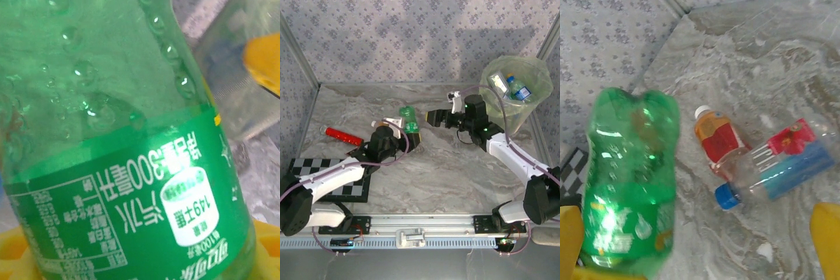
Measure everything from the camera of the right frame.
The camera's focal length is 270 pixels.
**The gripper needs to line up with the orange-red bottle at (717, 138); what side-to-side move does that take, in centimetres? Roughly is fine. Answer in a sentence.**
The lateral shift required before the jaws line up with the orange-red bottle at (717, 138) is 3 cm to the right.

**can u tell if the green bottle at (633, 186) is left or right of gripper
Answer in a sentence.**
To line up with the green bottle at (633, 186), the gripper must shift left.

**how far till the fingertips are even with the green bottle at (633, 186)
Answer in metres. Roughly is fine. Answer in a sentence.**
The forward distance from the fingertips along the approach axis to the green bottle at (633, 186) is 0.05 m.

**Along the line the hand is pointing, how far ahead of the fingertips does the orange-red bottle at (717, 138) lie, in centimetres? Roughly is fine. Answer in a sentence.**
Moving straight along its axis, the tool tip reaches the level of the orange-red bottle at (717, 138) after 25 cm.

